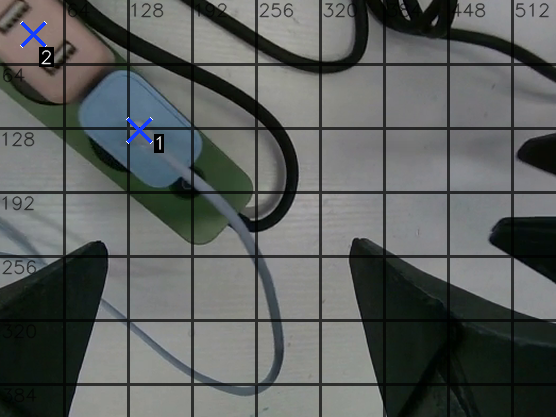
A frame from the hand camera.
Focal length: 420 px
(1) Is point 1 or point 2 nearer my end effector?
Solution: point 1
